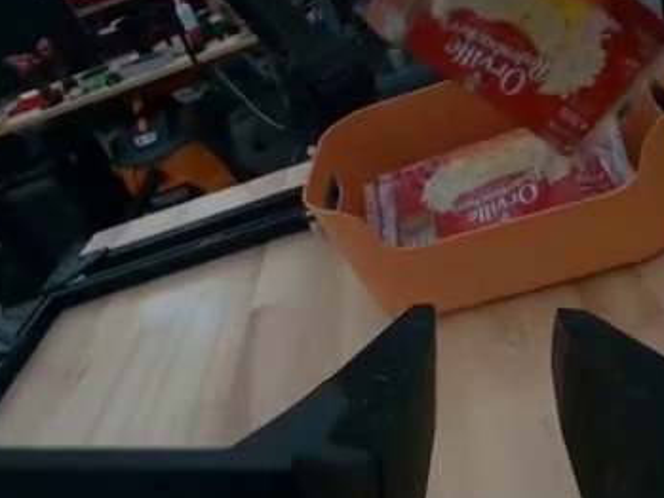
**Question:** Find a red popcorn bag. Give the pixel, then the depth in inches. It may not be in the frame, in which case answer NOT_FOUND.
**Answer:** (524, 12), 13 inches

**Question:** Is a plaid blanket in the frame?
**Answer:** nope

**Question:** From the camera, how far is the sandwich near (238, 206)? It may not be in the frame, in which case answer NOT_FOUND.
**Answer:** NOT_FOUND

